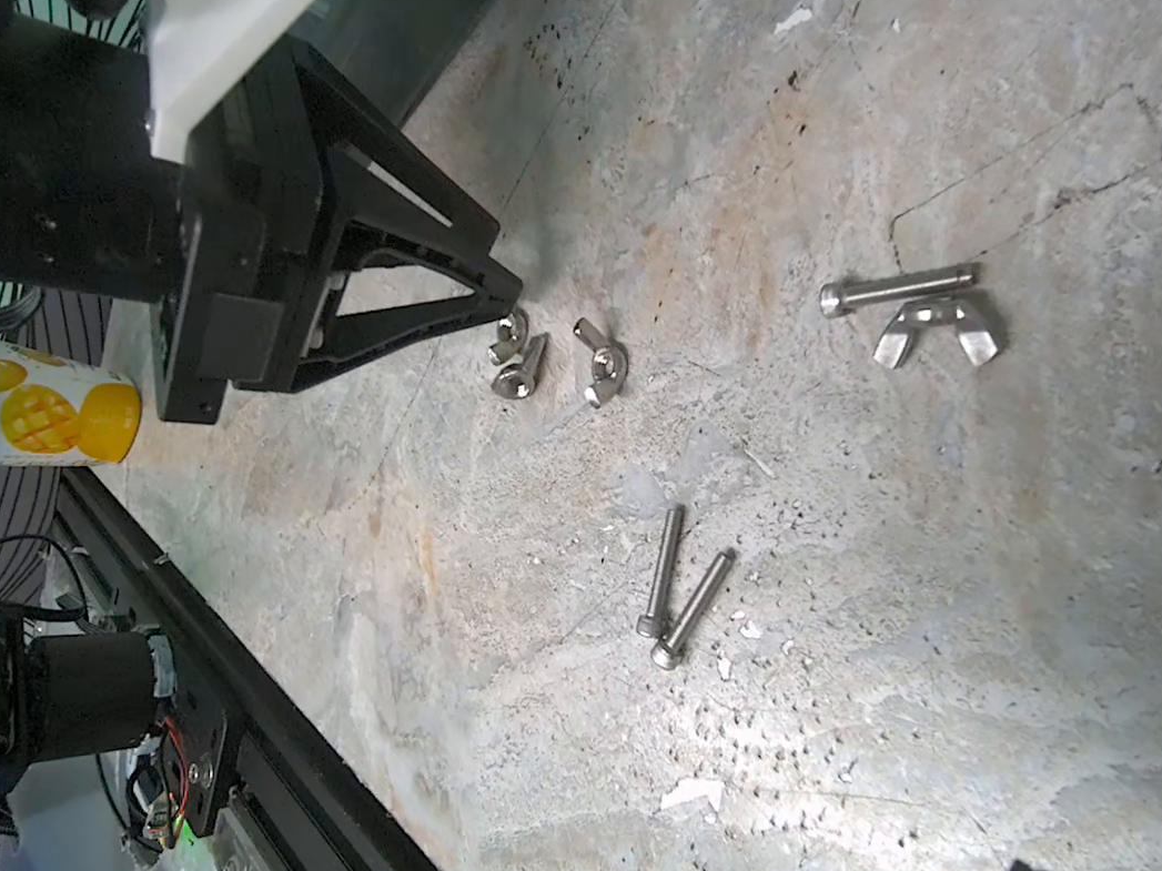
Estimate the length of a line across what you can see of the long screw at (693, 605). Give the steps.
Physical size ≈ 3.7 cm
Opposite edges: (659, 667), (726, 548)
Apparent size = √((726 - 659)² + (667 - 548)²) = 137 px
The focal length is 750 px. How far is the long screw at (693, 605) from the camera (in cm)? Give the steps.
Distance = focal length × physical size / apparent size = 750 × 3.7 / 137 = 20.3 cm
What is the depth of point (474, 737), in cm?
27.3
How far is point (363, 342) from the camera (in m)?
0.230
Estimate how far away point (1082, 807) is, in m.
0.151
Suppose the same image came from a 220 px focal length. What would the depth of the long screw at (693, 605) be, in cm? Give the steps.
Distance = focal length × physical size / apparent size = 220 × 3.7 / 137 = 5.9 cm
